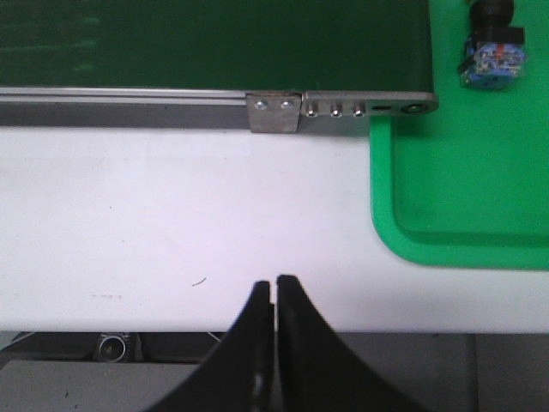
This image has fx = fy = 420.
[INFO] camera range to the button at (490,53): 29.0cm
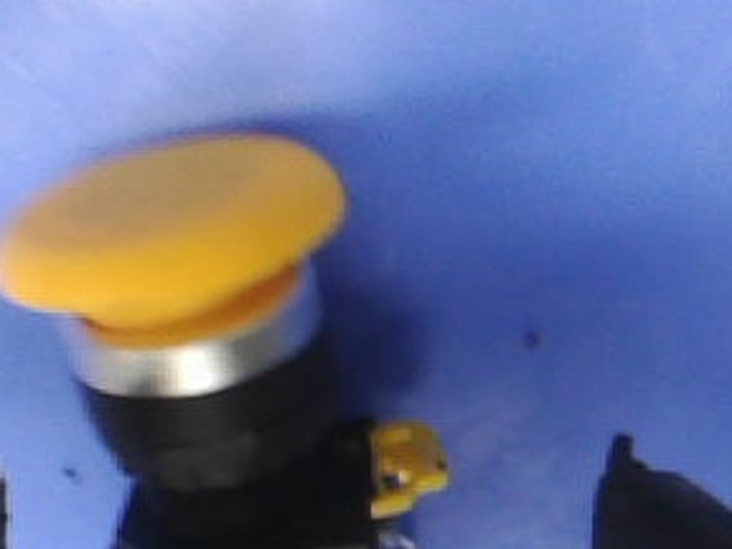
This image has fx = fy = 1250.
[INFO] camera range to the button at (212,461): 12.4cm
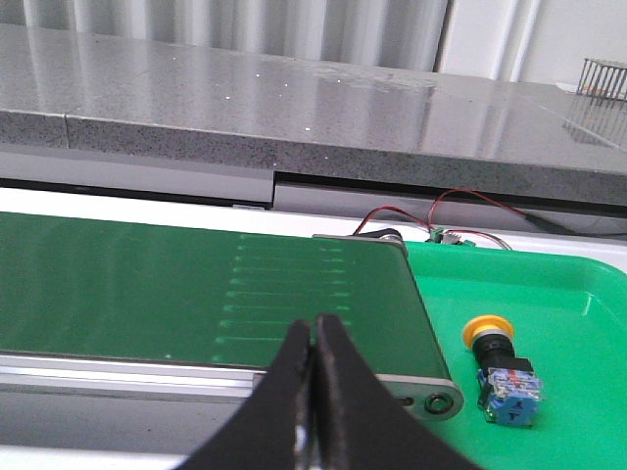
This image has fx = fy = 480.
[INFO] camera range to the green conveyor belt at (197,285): 31.8cm
